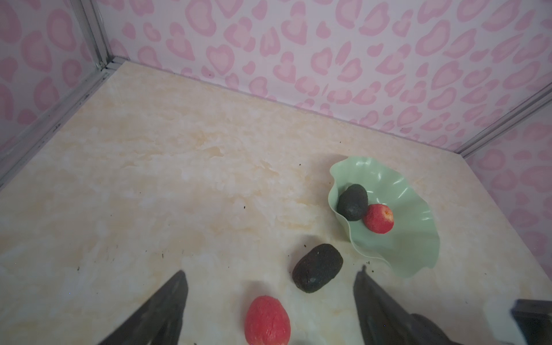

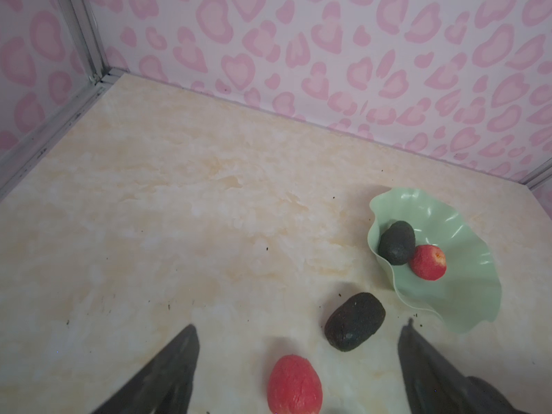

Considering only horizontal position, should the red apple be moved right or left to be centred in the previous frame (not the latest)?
Left.
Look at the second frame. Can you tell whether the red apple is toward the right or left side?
Right.
